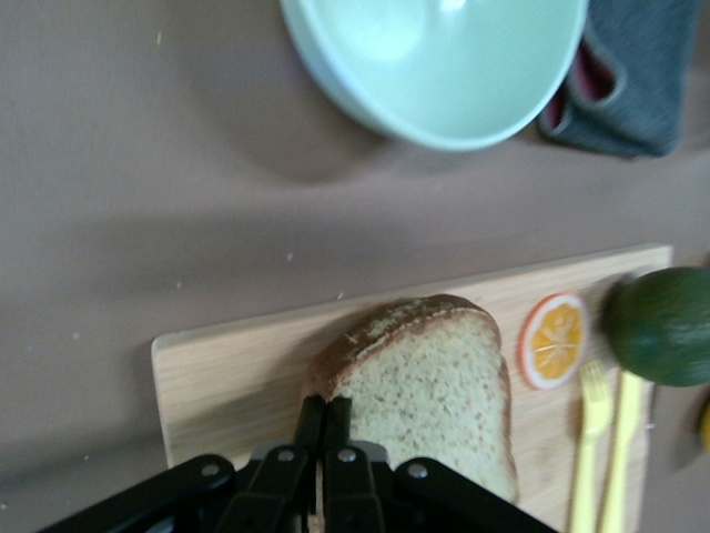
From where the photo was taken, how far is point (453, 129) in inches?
6.38

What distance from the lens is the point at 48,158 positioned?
14.3 centimetres

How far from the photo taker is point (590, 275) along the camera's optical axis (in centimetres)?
26.2

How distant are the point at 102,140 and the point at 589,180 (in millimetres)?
265

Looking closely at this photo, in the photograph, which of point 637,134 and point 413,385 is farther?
point 637,134

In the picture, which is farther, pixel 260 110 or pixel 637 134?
pixel 637 134

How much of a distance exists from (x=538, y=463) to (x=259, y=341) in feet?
0.67

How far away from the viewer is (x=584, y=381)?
0.886 ft

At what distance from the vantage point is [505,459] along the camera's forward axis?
20.7 centimetres

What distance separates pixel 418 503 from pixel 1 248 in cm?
15.2

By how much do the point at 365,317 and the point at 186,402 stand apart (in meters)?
0.08

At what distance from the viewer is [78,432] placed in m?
0.16

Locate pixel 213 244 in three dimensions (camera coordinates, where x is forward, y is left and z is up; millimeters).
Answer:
(172, 58, 9)

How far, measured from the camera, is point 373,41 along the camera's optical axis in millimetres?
176

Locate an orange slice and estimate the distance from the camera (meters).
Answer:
(553, 340), 0.249 meters

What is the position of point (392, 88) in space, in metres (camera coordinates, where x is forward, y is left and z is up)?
(0.177, -0.014, 0.074)

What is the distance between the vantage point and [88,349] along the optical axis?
0.16m

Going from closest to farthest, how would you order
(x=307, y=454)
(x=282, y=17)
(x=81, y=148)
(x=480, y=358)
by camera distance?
1. (x=307, y=454)
2. (x=81, y=148)
3. (x=282, y=17)
4. (x=480, y=358)
